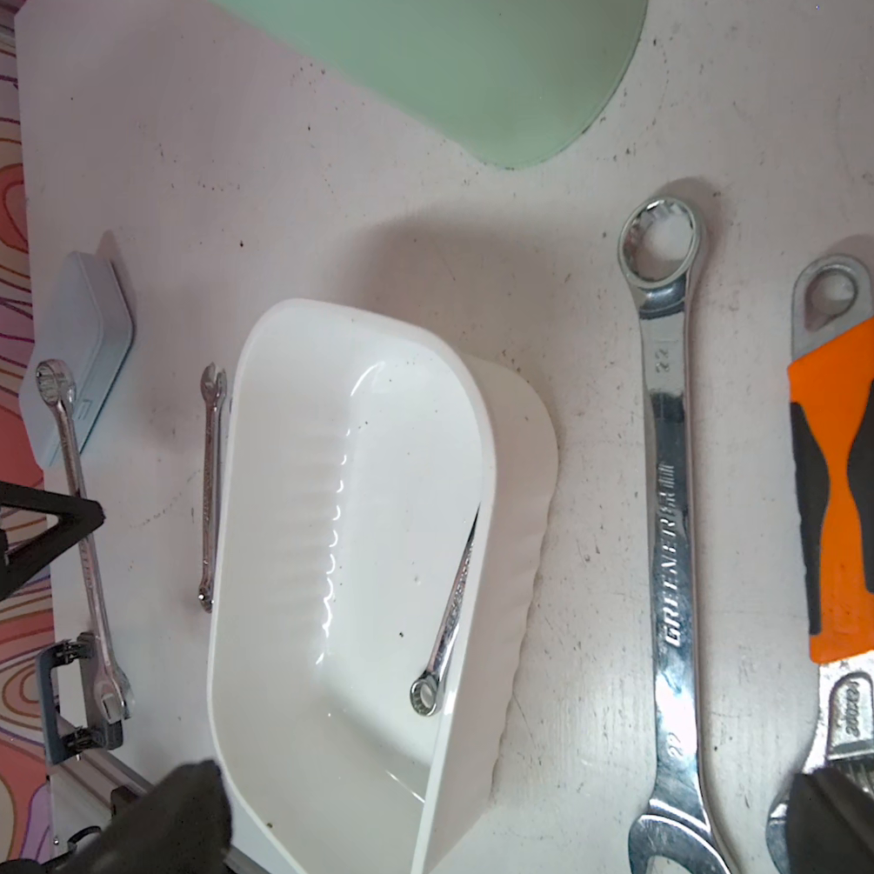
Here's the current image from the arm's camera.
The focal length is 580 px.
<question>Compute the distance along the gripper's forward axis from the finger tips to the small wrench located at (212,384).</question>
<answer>33.9 cm</answer>
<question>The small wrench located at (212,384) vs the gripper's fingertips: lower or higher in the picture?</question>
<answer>higher</answer>
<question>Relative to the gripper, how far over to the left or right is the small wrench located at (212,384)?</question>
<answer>22.8 cm left</answer>
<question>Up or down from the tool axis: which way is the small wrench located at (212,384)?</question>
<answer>down</answer>
